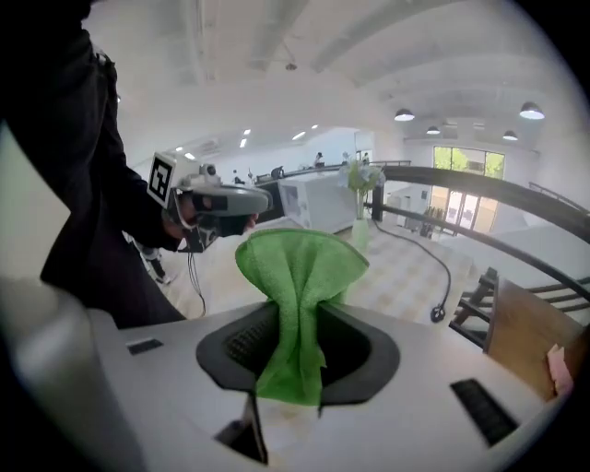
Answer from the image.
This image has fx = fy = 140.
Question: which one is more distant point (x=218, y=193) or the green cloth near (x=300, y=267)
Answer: point (x=218, y=193)

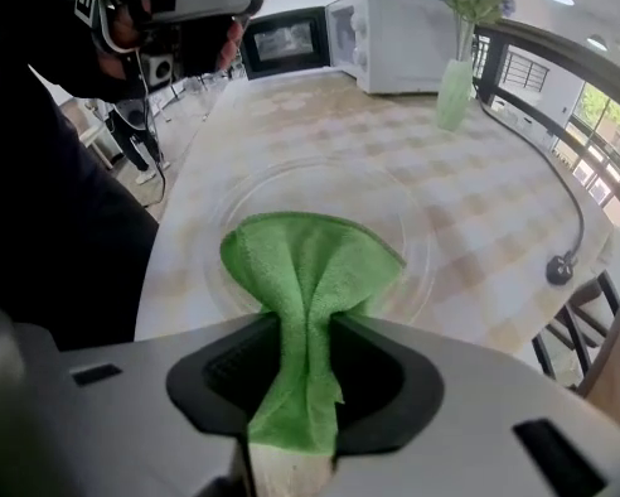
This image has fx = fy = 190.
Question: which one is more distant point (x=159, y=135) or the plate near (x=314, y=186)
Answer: point (x=159, y=135)

